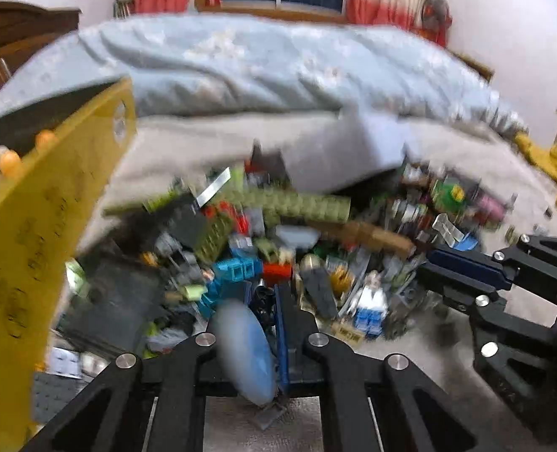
distance from camera to the bed at column 263, row 79? Reply in plain English.
In this image, the depth of the bed at column 263, row 79 is roughly 383 millimetres.
What is the true 3D distance from the surface at column 147, row 207 to the bed at column 263, row 79? Reply in plain English.
A string stretched from the surface at column 147, row 207 to the bed at column 263, row 79 would measure 334 millimetres.
What's the camera's distance to the surface at column 404, row 184? Reply in plain English.
The distance from the camera to the surface at column 404, row 184 is 240 millimetres.
What's the depth to the surface at column 120, row 235? Reply in plain English.
From where the picture was taken, the surface at column 120, row 235 is about 141 millimetres away.
Does the surface at column 147, row 207 lie farther from the camera than the surface at column 147, row 50? True or false?
False
